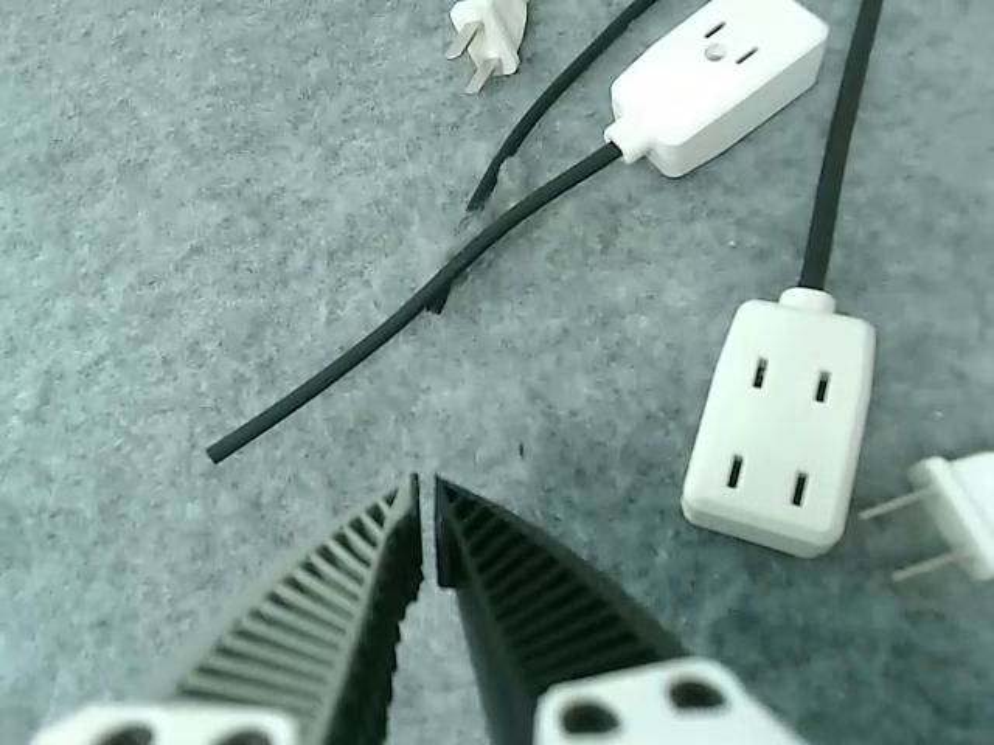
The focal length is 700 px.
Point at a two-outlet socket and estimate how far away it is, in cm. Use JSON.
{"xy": [785, 422], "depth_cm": 14.0}
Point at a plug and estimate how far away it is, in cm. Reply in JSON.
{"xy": [946, 519], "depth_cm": 13.8}
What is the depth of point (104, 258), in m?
0.235
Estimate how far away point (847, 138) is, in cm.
17.7
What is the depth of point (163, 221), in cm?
23.5
